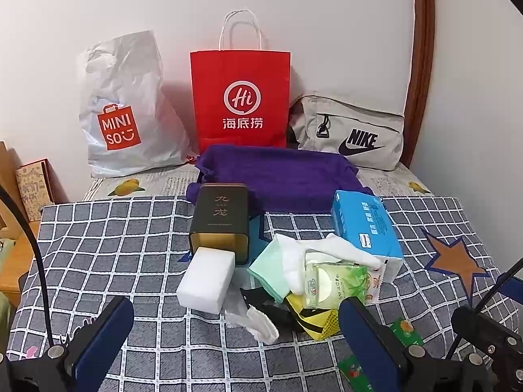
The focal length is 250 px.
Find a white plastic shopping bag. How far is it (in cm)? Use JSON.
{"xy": [132, 127], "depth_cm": 45.1}
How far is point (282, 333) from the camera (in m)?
0.270
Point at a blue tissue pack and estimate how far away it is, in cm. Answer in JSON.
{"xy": [360, 216], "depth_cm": 34.5}
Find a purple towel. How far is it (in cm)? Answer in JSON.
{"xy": [284, 180], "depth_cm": 52.3}
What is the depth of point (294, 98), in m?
0.637
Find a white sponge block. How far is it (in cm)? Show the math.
Position in the image: (204, 285)
Edge pixels: (185, 272), (228, 286)
Span in the image = √((228 - 185)² + (286 - 272)²) = 45 px
Real span ≈ 5.4 cm
Depth = focal length × real span / span in the image = 250 × 5.4 / 45 = 30.0 cm
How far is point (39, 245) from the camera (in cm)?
37.4
